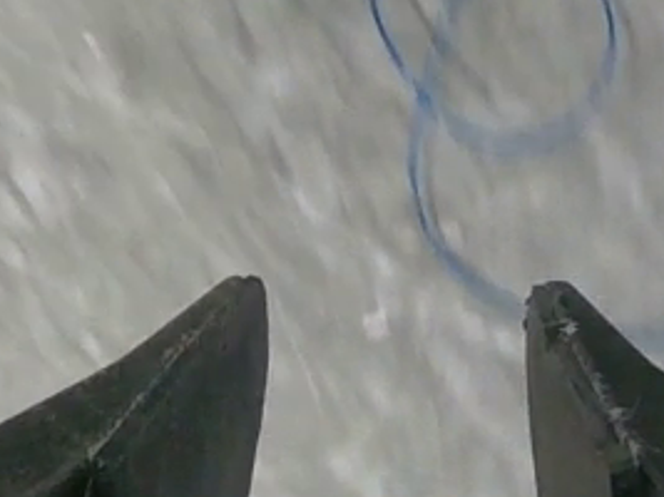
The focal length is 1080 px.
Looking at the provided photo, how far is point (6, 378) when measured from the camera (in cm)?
38.0

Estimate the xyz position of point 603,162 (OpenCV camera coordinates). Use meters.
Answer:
(0.089, -0.028, 0.347)

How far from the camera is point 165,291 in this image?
0.369 metres

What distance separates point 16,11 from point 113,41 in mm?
31

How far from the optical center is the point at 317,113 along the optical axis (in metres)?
0.349

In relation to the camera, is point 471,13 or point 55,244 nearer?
point 471,13

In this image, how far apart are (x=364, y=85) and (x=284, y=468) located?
136mm

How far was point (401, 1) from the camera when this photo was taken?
0.338m

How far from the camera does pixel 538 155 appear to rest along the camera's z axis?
34.8 cm

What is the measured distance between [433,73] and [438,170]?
32 mm

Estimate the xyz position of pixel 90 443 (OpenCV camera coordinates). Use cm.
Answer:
(-1.9, 1.6, 9.1)

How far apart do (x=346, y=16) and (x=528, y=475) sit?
170mm

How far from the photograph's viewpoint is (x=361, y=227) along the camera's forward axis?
35.8 cm

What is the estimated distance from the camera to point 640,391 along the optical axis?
9.8 centimetres

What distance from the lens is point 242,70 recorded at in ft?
1.139

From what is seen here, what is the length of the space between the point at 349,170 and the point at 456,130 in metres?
0.037

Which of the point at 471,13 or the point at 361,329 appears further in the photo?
the point at 361,329

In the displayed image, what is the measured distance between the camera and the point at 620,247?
0.355m

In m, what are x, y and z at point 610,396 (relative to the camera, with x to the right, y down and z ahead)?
(0.025, 0.013, 0.097)

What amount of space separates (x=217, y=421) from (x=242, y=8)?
23.9 centimetres
